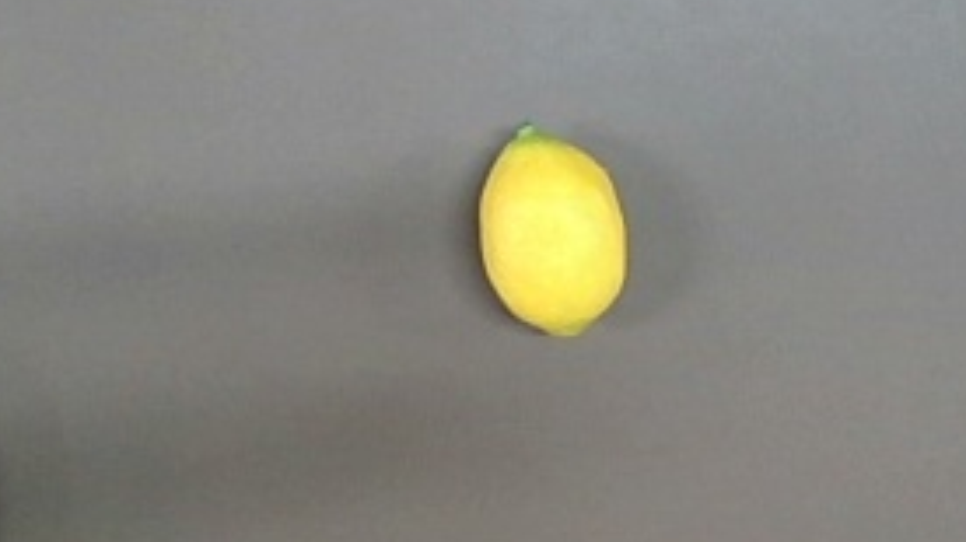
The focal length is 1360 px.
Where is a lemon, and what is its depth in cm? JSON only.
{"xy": [554, 232], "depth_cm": 55.4}
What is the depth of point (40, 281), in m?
0.610
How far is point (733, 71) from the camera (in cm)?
60.3
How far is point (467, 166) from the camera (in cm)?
60.7
